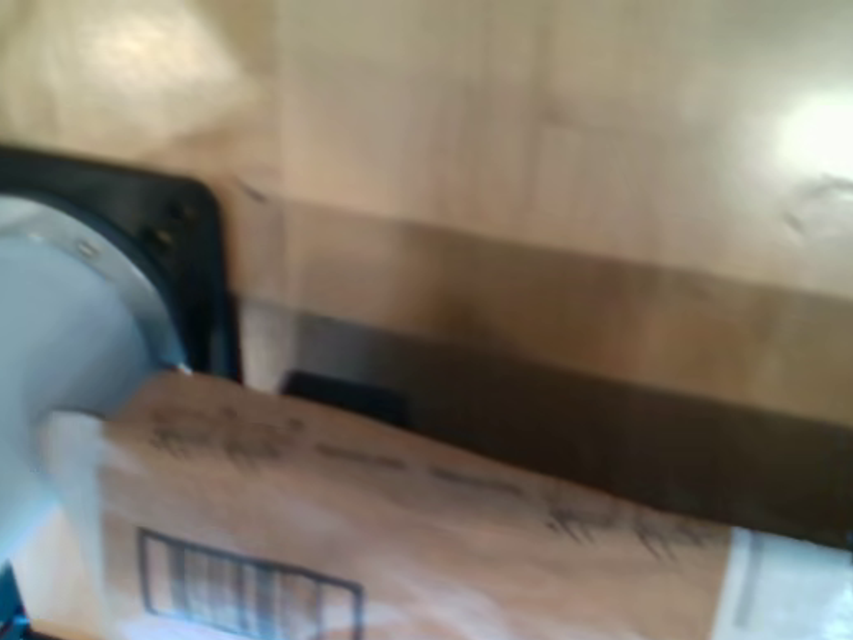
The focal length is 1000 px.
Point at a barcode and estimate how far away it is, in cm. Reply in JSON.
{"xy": [290, 607], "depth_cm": 30.7}
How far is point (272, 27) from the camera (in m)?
0.314
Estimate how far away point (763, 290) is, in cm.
30.8
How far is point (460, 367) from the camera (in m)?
0.363
